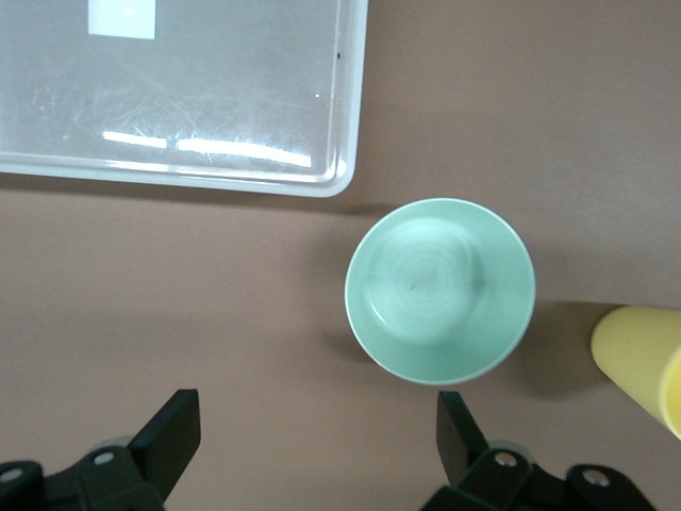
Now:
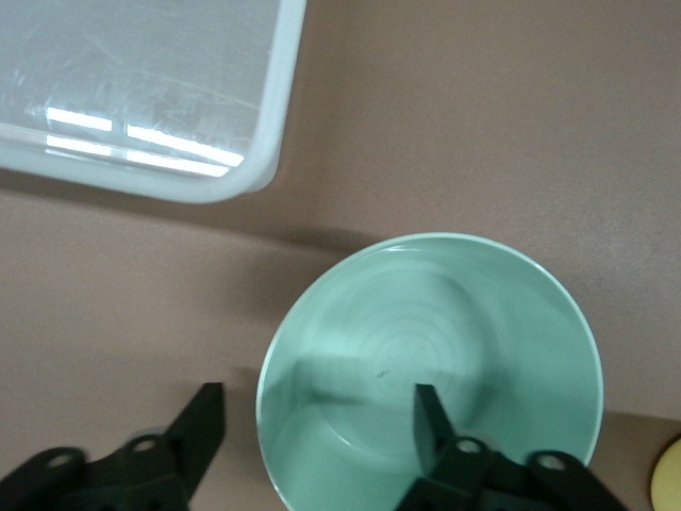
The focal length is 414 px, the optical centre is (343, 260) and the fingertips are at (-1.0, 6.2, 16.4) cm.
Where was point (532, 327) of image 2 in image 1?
[498, 251]
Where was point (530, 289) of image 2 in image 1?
[491, 228]
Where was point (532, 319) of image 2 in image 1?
[497, 247]
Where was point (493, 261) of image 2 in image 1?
[471, 213]
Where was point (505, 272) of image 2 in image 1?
[479, 219]
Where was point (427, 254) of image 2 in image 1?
[430, 213]
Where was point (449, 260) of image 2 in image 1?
[445, 214]
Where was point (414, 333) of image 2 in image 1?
[428, 261]
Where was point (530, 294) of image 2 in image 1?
[492, 231]
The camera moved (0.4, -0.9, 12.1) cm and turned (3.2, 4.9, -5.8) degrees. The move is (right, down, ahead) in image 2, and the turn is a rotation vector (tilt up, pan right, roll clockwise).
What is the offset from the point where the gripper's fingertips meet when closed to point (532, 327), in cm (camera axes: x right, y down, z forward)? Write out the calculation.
In image 1: (498, 251)
Lens distortion: small
With the camera's turn undone = (498, 251) rotated by (-3.2, -4.9, 5.8) degrees = (458, 288)
Disparity in x = 458 - 532 = -74 px
Pixels from centre = 458 - 343 = 115 px
Depth = (focal length · move right - pixels from centre · move ahead) / disparity = (414 · 0.4 - 115 · 12.1) / (-74) = (165.6 - 1391.5) / (-74) = -1225.9 / (-74) = 16.6 cm
Right of the camera = (x - centre x) · depth / focal length = (532 - 343) · 16.6 / 414 = 7.6 cm
Down from the camera = (y - centre y) · depth / focal length = (327 - 260) · 16.6 / 414 = 2.7 cm
From the fingertips = (right, down, depth) - fingertips = (7.6, 2.7, 16.6) - (-1.0, 6.2, 16.4) = (8.6, -3.5, 0.2) cm
Between the fingers? no
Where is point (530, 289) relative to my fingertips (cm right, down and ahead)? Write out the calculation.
In image 1: (491, 228)
Lens distortion: small
With the camera's turn undone = (491, 228) rotated by (-3.2, -4.9, 5.8) degrees = (453, 265)
Disparity in x = 453 - 530 = -77 px
Pixels from centre = 453 - 343 = 110 px
Depth = (focal length · move right - pixels from centre · move ahead) / disparity = (414 · 0.4 - 110 · 12.1) / (-77) = (165.6 - 1331) / (-77) = -1165.4 / (-77) = 15.1 cm
Right of the camera = (x - centre x) · depth / focal length = (530 - 343) · 15.1 / 414 = 6.8 cm
Down from the camera = (y - centre y) · depth / focal length = (289 - 260) · 15.1 / 414 = 1.1 cm
From the fingertips = (right, down, depth) - fingertips = (6.8, 1.1, 15.1) - (-1.0, 6.2, 16.4) = (7.8, -5.1, -1.3) cm
Between the fingers? no
